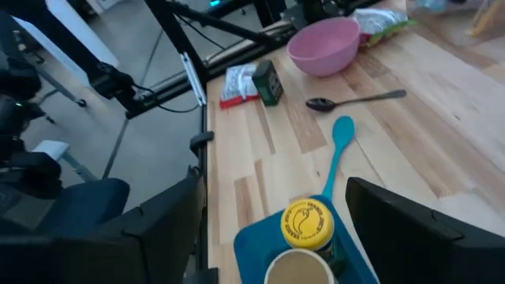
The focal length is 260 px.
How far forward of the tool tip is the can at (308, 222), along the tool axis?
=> 10.1 cm
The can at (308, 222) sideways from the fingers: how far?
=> right 4.1 cm
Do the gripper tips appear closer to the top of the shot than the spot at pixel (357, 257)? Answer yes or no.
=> yes
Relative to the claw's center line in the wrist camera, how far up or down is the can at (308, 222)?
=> down 9.6 cm
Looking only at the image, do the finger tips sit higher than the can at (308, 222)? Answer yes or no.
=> yes
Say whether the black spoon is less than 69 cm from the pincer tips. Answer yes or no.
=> yes
